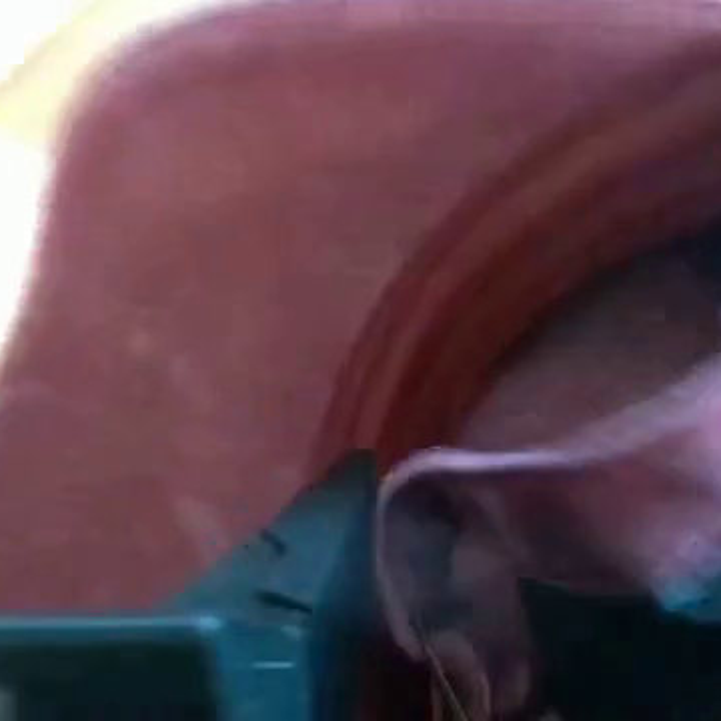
<question>For alignment with the brim at (199, 361), how should the TCP move sideways and vertically in the tool frame?</question>
<answer>left 5.0cm, then up 1.1cm</answer>
<question>Tell me how much farther the gripper must advance to line up with the brim at (199, 361).</question>
<answer>2.8cm</answer>
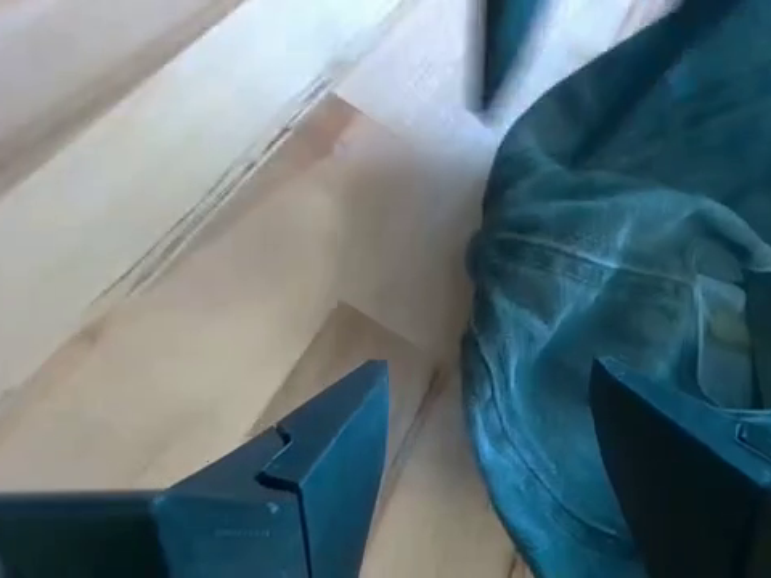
<question>For alignment with the hat at (649, 273), how should the TCP move sideways and vertically in the tool frame?</question>
<answer>right 5.1cm, then up 0.5cm</answer>
<question>Tell me how much farther the gripper must advance to line up with the hat at (649, 273).</question>
<answer>5.9cm</answer>
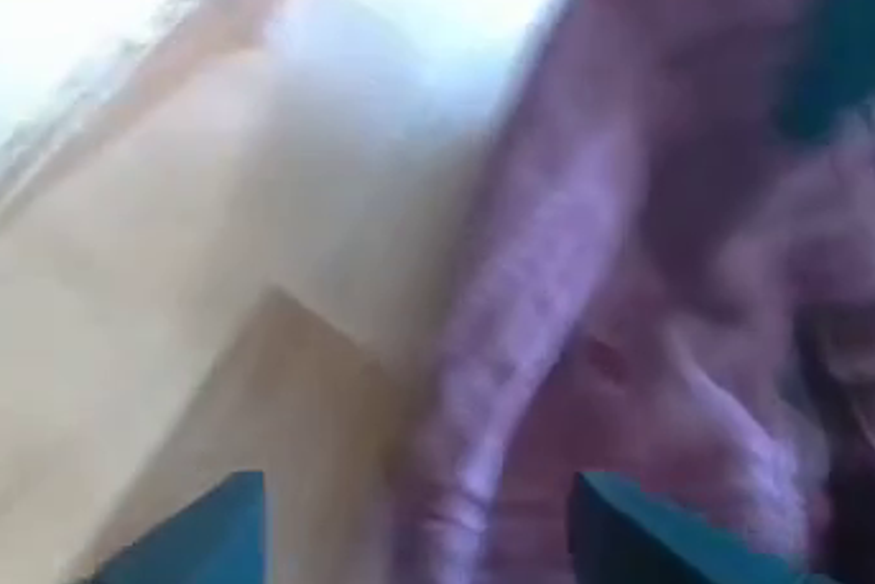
<question>For alignment with the hat at (748, 335), how should the TCP move sideways and vertically in the tool frame?</question>
<answer>right 7.2cm, then up 0.1cm</answer>
<question>Tell me how much farther the gripper must advance to line up with the hat at (748, 335).</question>
<answer>7.1cm</answer>
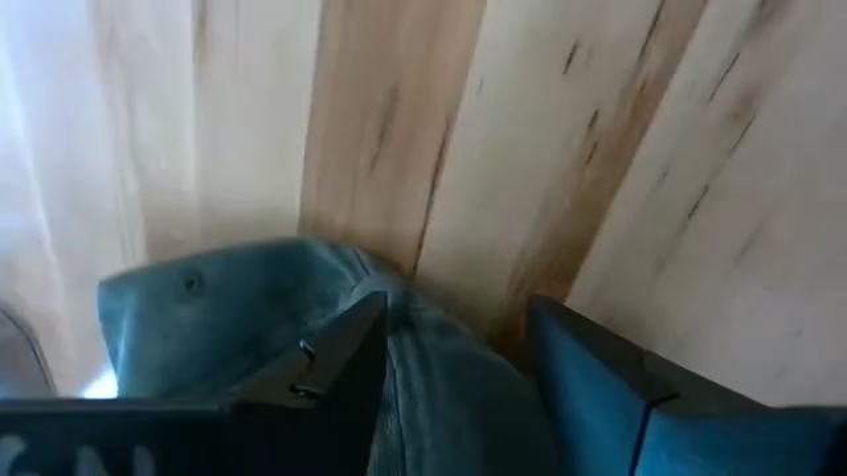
<question>For alignment with the grey fabric at (437, 384), how should the TCP move sideways and vertically in the tool frame?</question>
<answer>left 0.7cm, then down 1.8cm</answer>
